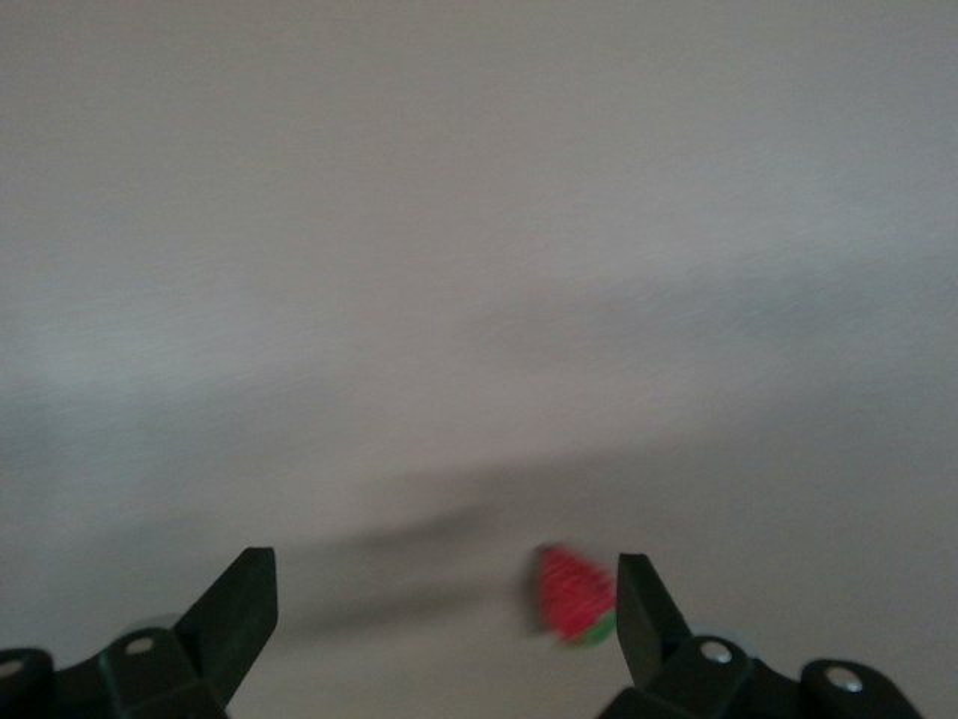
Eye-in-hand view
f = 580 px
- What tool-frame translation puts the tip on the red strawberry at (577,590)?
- right 4.5 centimetres, down 2.6 centimetres, forward 4.9 centimetres
